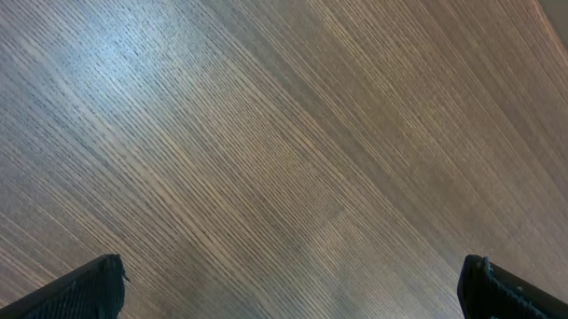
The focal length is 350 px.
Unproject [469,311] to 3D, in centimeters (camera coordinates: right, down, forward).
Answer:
(4.8, 4.0, 9.1)

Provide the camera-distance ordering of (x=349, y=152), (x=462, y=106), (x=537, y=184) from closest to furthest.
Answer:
(x=349, y=152) → (x=462, y=106) → (x=537, y=184)

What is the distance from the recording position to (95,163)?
0.774 ft

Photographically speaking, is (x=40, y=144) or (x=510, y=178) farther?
(x=510, y=178)

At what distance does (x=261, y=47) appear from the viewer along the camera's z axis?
26.2 cm

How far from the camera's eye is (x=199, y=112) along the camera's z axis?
252 mm

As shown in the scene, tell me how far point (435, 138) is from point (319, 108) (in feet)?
0.36

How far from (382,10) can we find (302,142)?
0.13 metres

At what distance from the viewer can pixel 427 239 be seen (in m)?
0.30

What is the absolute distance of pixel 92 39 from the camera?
9.19 inches

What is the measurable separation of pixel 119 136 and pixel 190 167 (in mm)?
51

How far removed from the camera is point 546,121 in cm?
33.5

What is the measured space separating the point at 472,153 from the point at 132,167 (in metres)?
0.28

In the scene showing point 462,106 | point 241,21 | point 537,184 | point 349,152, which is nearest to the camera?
point 241,21

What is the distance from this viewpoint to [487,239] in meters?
0.32

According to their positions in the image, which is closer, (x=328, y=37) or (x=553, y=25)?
(x=328, y=37)

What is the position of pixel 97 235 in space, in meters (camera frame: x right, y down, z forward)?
(-0.124, 0.051, 0.237)

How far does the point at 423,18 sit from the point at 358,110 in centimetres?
10.3

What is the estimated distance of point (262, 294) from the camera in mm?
267

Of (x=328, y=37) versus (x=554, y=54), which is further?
(x=554, y=54)

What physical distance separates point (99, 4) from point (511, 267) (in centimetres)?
40.9

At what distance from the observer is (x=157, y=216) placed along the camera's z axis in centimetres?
24.7

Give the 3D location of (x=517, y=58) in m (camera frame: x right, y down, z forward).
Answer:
(0.225, -0.097, 0.325)
